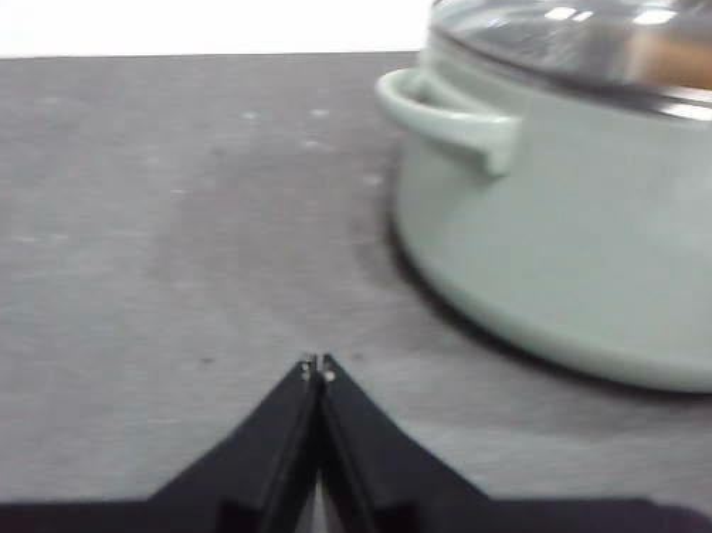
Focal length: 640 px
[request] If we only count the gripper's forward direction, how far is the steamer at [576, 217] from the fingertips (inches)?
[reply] 4.8in
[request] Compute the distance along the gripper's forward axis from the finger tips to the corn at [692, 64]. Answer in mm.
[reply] 220mm
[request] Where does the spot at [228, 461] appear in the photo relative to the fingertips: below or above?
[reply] Below
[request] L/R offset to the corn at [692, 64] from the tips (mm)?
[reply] Right 188mm
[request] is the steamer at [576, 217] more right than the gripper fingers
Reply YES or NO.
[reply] YES
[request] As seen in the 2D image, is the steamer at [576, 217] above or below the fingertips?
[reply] Above
